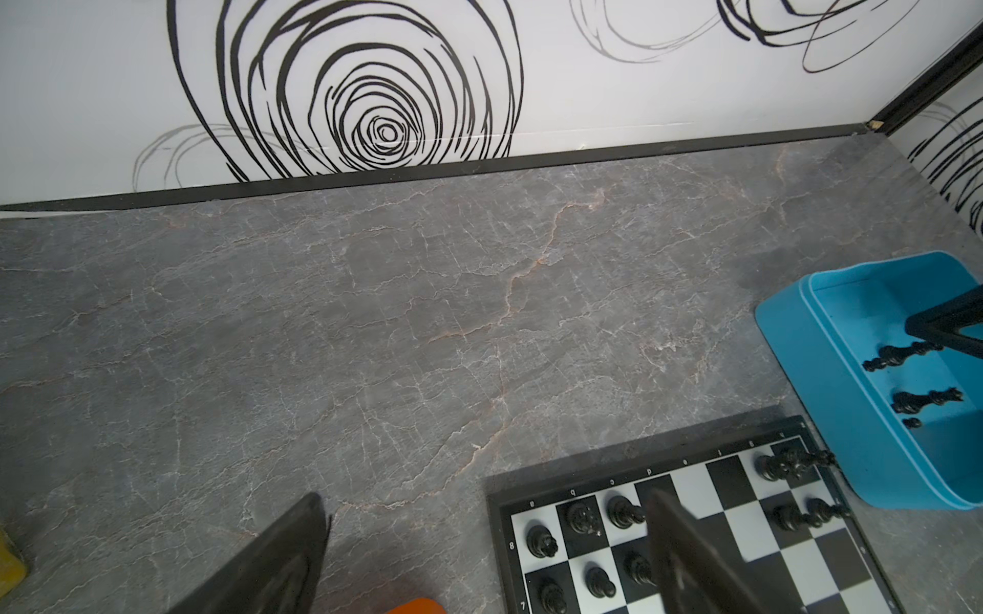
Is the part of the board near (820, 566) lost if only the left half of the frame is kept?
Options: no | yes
yes
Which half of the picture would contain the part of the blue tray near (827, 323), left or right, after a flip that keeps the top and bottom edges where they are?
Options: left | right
left
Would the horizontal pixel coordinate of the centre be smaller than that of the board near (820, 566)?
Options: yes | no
yes
